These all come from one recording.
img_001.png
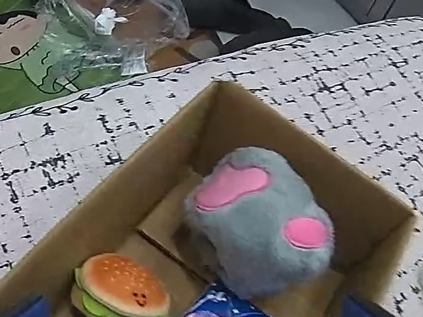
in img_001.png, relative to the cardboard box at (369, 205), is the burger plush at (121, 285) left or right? left
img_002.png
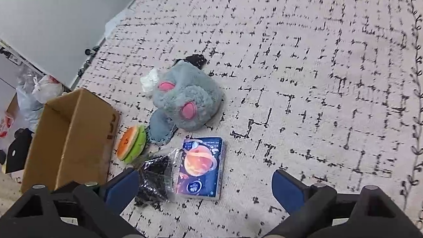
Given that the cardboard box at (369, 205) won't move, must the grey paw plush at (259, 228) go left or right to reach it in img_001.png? right
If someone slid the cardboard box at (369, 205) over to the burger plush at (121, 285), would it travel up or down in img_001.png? down
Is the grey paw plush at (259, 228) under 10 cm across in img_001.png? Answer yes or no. yes
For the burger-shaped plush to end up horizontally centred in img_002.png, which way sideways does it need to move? right
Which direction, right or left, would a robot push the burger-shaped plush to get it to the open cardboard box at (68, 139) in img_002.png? left
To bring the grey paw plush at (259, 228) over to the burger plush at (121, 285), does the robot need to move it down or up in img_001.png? down
